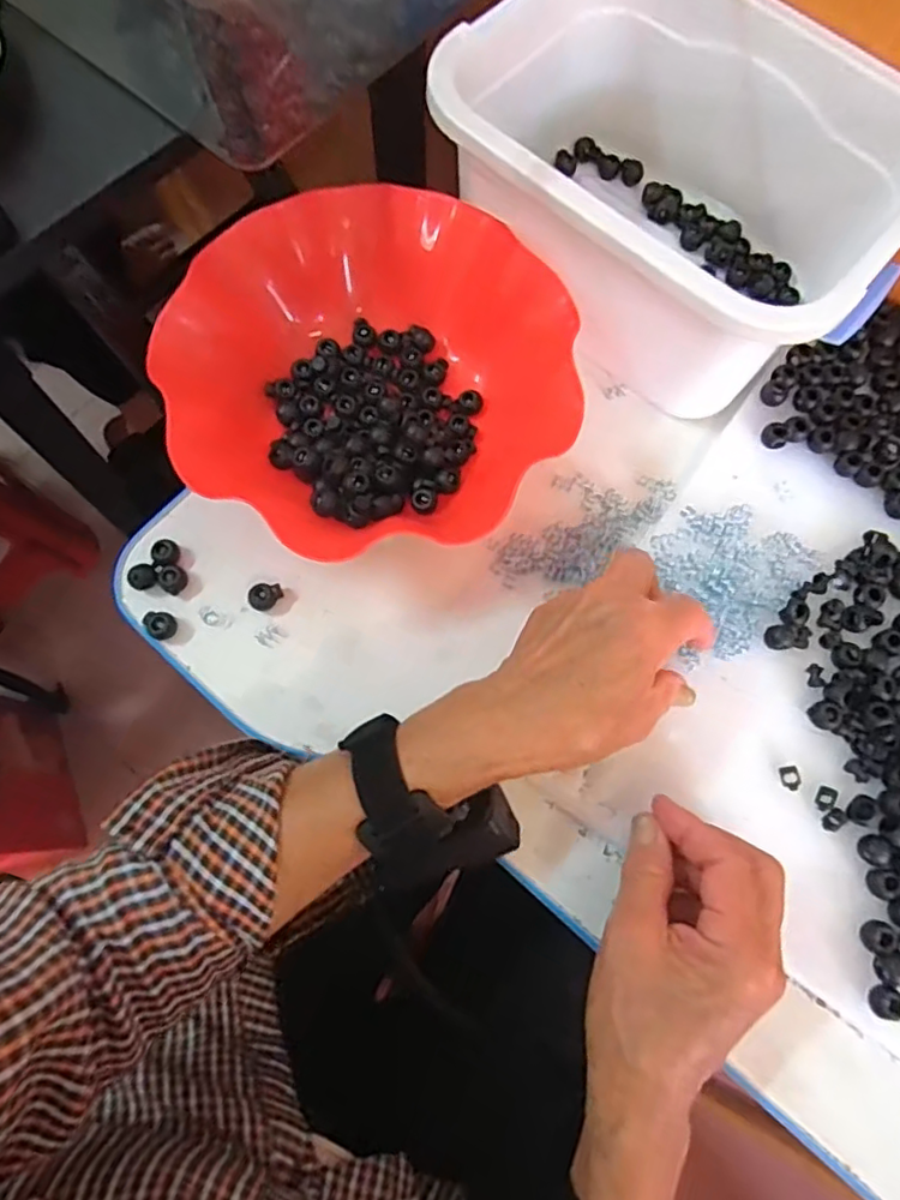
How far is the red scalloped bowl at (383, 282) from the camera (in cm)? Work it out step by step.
Endpoints: (145, 366), (577, 369)
True size: about 25.0 cm
Size in pixels = sqrt((577 - 145)^2 + (369 - 366)^2) = 432 px
Focal length: about 700 px
Distance from the camera = focal length * true size / size in pixels = 700 * 25.0 / 432 = 40.5 cm
